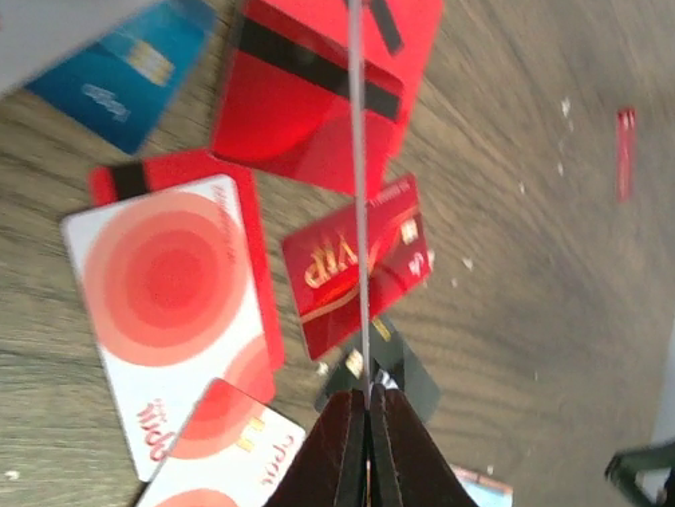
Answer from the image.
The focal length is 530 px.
Question: Scanning this photo from top to bottom, which do you reach first, the black card @ column 399, row 370 or the red card @ column 319, row 251?
[1] the red card
[2] the black card
Answer: [1]

Question: Which of the black card @ column 399, row 370 or the red circle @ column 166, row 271 could be slid right, as the camera sees it, without getting any closer to the other?
[1] the red circle
[2] the black card
Answer: [2]

Question: Suppose the red circle were placed in the black card @ column 399, row 370's spot. Would it appear larger in the camera image than it does now?
[1] yes
[2] no
Answer: [2]

Question: If tape were laid horizontally from the left edge of the picture, which would it reach only using more tape, the red card @ column 319, row 251 or the red circle?
[1] the red card
[2] the red circle
Answer: [1]

Question: With equal real widths, which would appear narrower in the image: the red circle or the black card @ column 399, row 370?
[1] the black card
[2] the red circle
Answer: [1]

